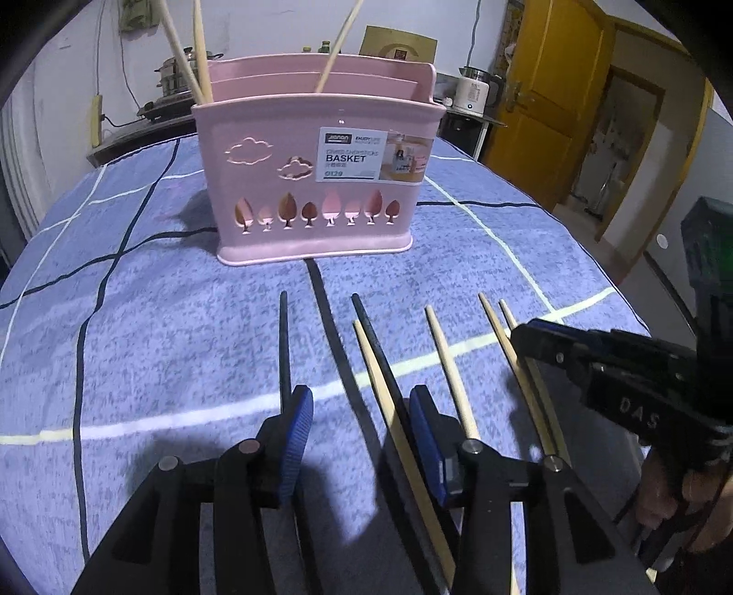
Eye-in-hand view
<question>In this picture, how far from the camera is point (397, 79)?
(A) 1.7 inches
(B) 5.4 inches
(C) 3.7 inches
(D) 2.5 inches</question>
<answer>(B)</answer>
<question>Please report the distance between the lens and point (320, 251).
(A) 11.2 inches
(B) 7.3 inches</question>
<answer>(B)</answer>
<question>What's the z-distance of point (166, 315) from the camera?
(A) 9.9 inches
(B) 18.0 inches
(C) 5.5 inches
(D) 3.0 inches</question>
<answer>(C)</answer>
